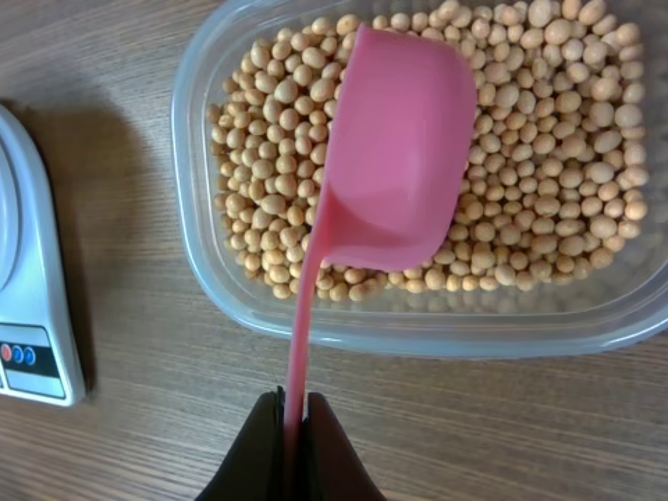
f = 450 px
Quick one: the small round tan beans located at (533, 181) or the pink plastic scoop located at (394, 153), which is farther out from the camera?
small round tan beans
Quick one: the spot at pixel (555, 176) or the spot at pixel (128, 344), which is farther out from the camera?
spot at pixel (128, 344)
Quick one: the spot at pixel (356, 93) or the spot at pixel (547, 259), which is farther out from the camera?
spot at pixel (547, 259)
Quick one: the spot at pixel (251, 59) or the spot at pixel (562, 469), which is farther out from the camera?
spot at pixel (562, 469)
Under 34cm from the camera, the spot at pixel (304, 131)? Reply YES or NO.
YES
distance from the pink plastic scoop located at (394, 153) to the small round tan beans located at (533, 181) in centimetres?
6.5
Can you estimate how far the spot at pixel (128, 344) is from the spot at pixel (304, 131) in centimetres?
20.6
